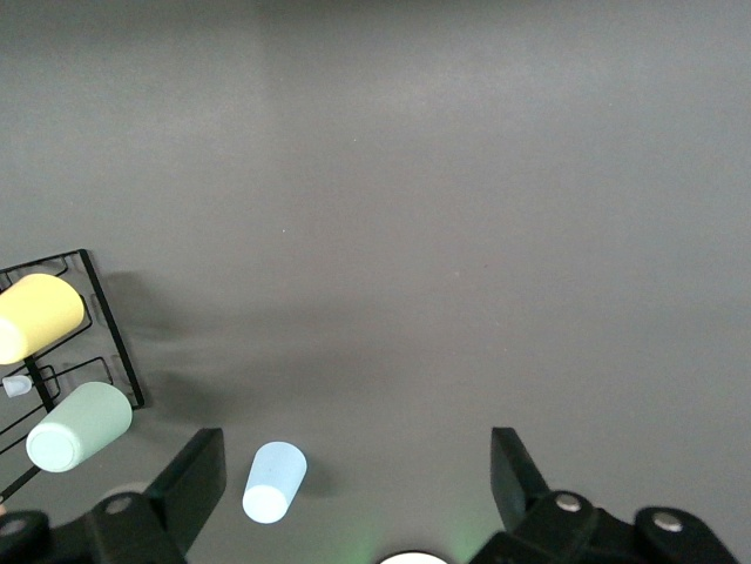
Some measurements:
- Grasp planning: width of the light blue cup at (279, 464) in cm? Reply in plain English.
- Roughly 6.4 cm.
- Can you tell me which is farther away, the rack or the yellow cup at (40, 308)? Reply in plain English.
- I'd go with the rack.
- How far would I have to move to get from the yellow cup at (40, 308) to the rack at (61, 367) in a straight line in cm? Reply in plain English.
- I'd say 18.9 cm.
